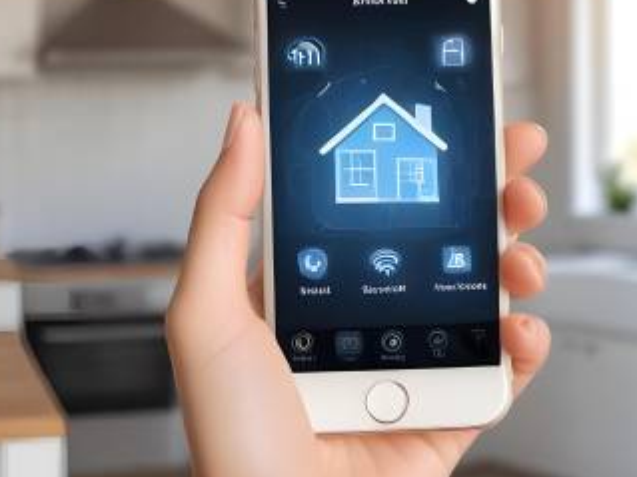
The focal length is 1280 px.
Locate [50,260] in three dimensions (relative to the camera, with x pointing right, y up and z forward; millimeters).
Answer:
(-933, -77, 4408)

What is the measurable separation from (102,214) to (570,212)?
1.75 m

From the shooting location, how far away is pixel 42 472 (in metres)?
1.81

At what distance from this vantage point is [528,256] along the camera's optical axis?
2.72 feet

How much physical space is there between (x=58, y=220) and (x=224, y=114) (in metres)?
0.72

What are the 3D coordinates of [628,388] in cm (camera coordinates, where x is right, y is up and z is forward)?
(96, -46, 409)

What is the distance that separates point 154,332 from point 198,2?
1308mm

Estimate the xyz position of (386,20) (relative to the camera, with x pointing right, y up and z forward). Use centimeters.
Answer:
(5, 16, 93)

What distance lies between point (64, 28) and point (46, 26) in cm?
20

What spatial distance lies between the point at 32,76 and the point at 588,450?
2265mm

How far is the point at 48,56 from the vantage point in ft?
14.1

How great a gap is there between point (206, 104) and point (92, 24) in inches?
22.0

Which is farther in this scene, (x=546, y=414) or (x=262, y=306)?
(x=546, y=414)

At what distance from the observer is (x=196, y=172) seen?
15.7 ft

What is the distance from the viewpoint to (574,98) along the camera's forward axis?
4.81 metres

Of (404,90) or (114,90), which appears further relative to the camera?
(114,90)

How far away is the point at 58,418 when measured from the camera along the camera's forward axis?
179cm

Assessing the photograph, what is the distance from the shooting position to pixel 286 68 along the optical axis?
0.89m

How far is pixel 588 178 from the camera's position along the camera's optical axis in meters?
4.87

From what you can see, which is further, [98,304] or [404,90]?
[98,304]

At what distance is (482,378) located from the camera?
912 millimetres
